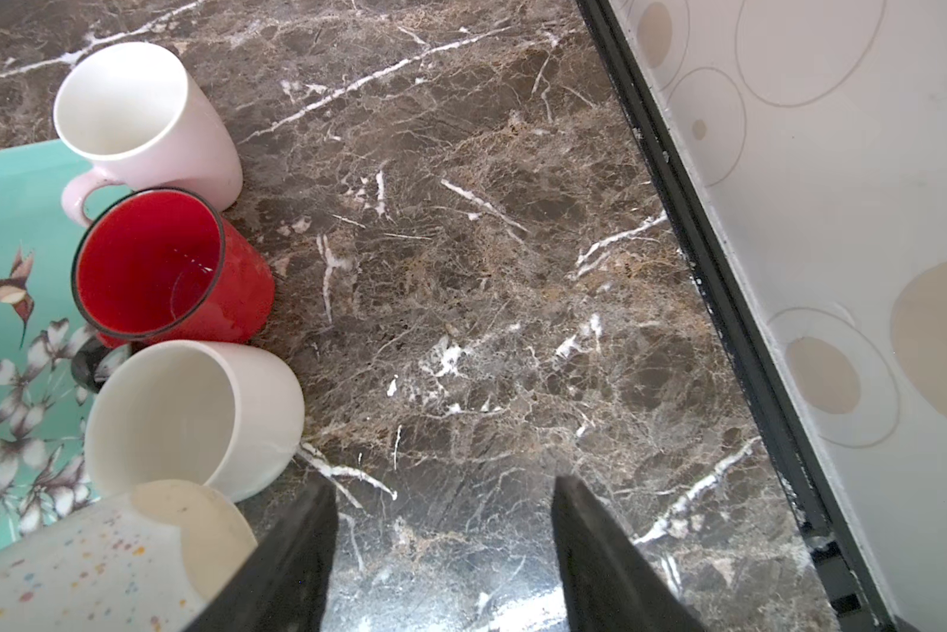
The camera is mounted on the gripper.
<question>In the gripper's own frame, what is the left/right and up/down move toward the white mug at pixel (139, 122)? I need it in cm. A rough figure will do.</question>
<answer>22 centimeters to the left, then 5 centimeters up</answer>
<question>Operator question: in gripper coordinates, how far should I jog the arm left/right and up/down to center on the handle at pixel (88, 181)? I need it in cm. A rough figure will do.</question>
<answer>22 centimeters to the left, then 3 centimeters up</answer>
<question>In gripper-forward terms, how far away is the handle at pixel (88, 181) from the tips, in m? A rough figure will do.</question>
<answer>0.18 meters</answer>
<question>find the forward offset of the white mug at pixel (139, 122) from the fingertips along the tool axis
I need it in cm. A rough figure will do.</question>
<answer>23 centimeters</answer>
